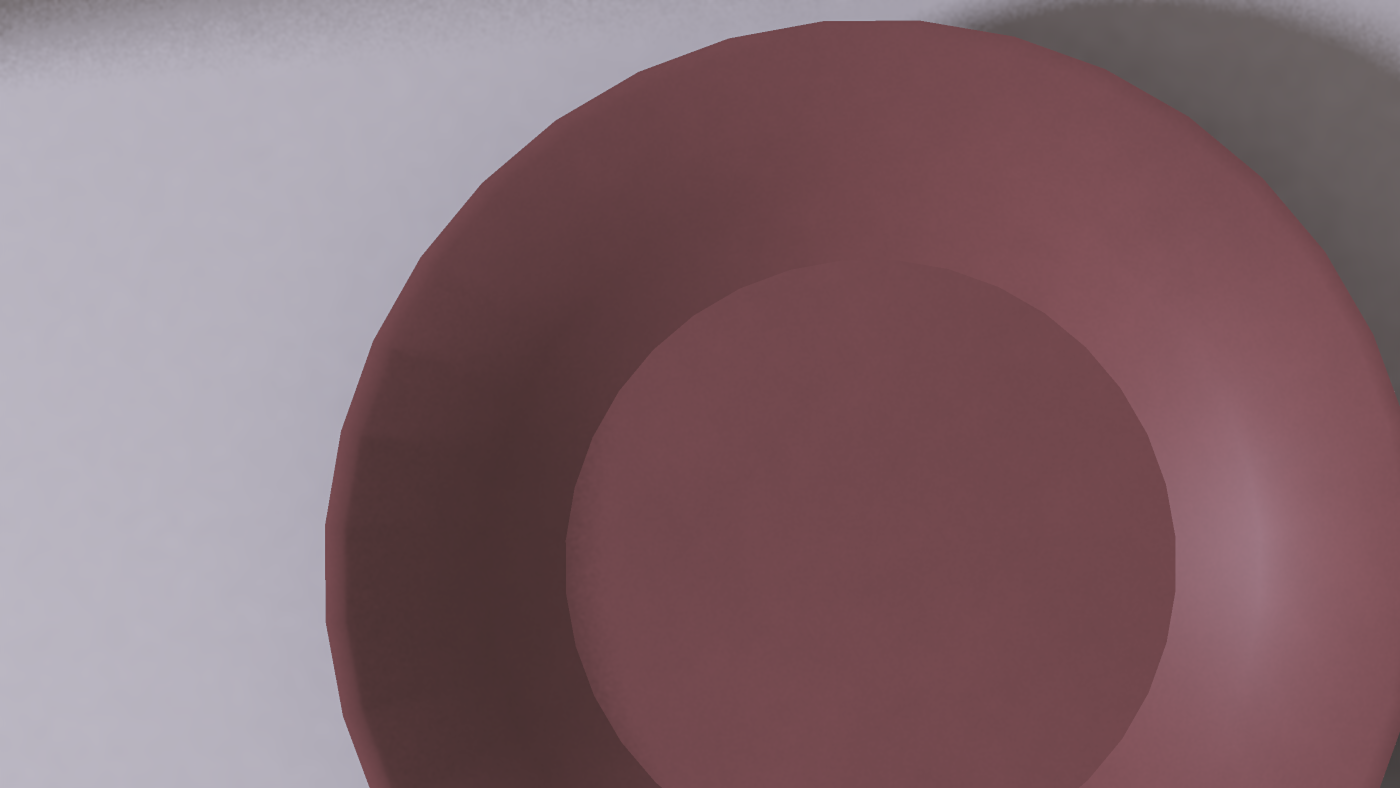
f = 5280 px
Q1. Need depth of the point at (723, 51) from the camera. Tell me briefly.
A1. Somewhere near 87.4 cm.

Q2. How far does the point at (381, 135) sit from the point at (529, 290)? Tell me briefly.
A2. Just about 4.0 cm.

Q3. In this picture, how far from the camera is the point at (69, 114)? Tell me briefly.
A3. Approximately 89.8 cm.

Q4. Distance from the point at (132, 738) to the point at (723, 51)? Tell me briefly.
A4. Around 15.5 cm, point to point.

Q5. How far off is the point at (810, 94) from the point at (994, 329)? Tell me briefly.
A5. I get 5.2 cm.

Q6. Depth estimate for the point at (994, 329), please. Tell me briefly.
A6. About 89.4 cm.

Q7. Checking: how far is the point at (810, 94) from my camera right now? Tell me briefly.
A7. Looks like 87.9 cm.

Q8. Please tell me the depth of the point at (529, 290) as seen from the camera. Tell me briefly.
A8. It's roughly 88.3 cm from the lens.

